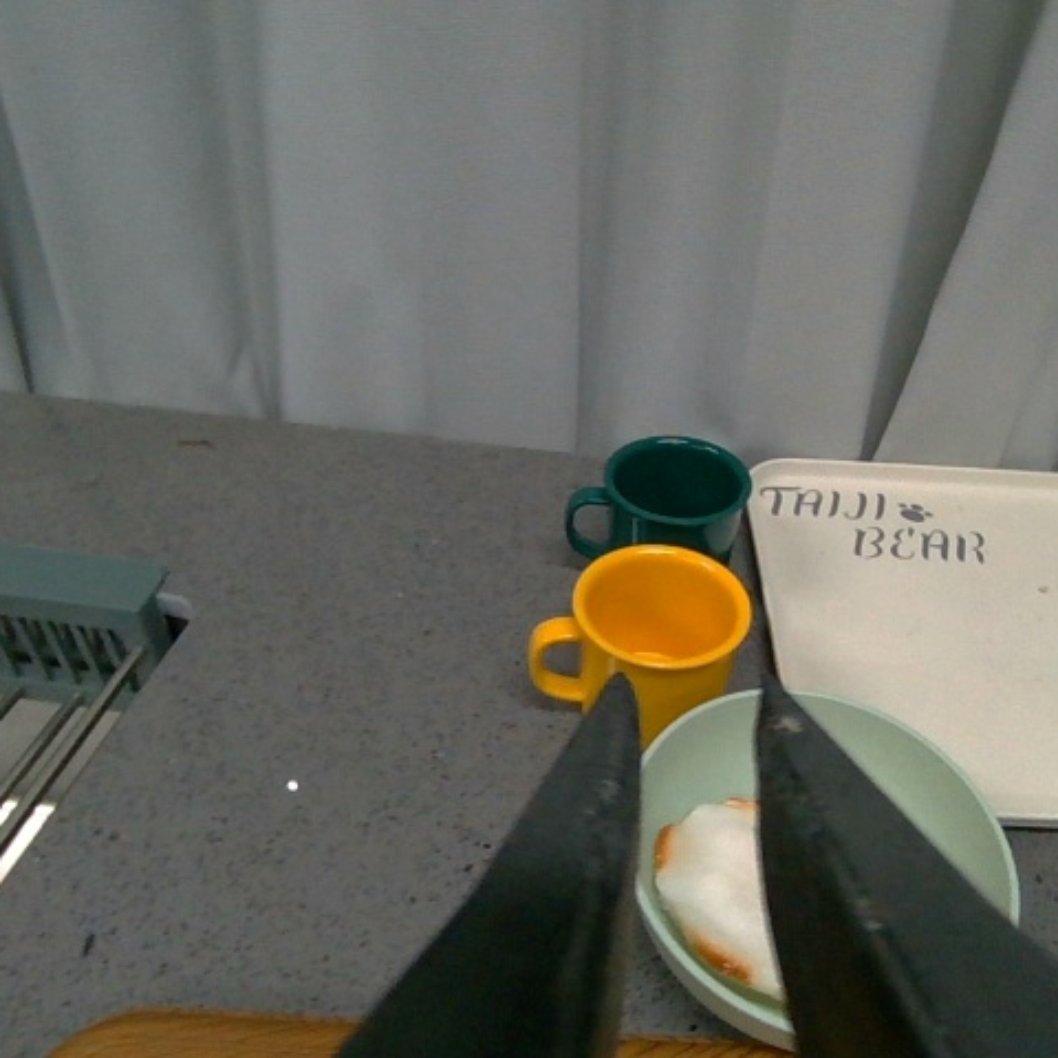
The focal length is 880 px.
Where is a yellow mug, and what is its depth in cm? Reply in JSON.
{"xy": [662, 616], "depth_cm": 41.1}
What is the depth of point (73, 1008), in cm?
30.0
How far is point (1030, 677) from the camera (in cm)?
45.3
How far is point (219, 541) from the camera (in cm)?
51.2
